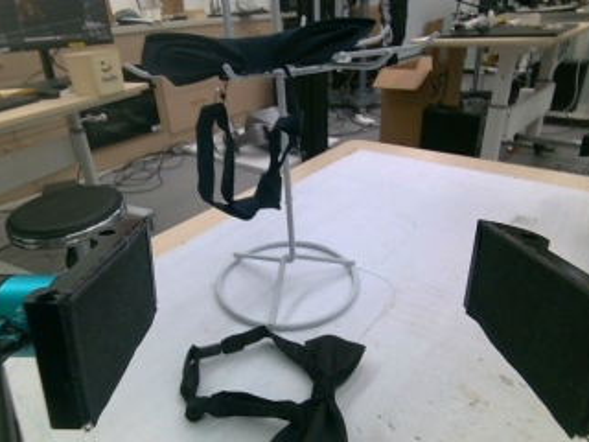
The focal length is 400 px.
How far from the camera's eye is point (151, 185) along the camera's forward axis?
2285mm

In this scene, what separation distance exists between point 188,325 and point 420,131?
212.4cm

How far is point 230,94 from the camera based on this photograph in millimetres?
3079

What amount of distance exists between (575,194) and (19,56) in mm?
2486

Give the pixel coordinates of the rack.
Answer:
(288,183)

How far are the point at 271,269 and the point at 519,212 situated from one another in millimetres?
311

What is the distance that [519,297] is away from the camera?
0.274 ft

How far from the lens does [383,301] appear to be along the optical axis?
0.361 m

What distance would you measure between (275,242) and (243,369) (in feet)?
0.570

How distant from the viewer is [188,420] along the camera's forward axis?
0.260 metres

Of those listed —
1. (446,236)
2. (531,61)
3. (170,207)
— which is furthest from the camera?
(531,61)

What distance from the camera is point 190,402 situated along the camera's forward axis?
10.27 inches

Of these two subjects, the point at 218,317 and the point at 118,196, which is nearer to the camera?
the point at 218,317

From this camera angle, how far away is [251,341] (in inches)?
12.31

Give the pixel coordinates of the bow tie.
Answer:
(286, 391)

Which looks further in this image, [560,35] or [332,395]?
[560,35]

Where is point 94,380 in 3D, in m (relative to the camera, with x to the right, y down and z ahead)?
(-0.035, 0.028, 0.067)

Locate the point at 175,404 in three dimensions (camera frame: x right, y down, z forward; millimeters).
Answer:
(-83, 127, 272)

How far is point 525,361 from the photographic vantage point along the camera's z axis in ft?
0.269
